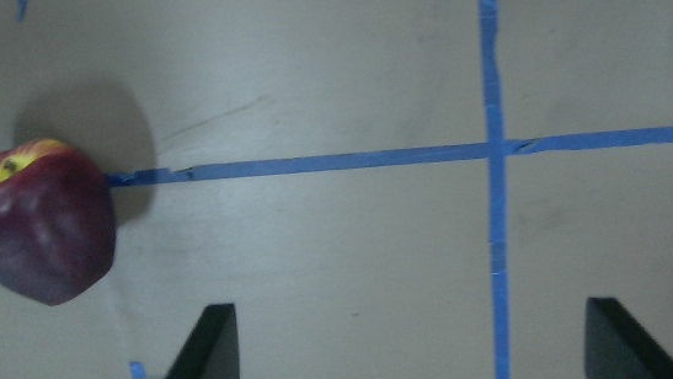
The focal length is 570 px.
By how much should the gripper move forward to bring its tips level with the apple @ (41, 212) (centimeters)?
11.9
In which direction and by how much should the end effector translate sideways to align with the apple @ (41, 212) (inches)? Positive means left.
6.7
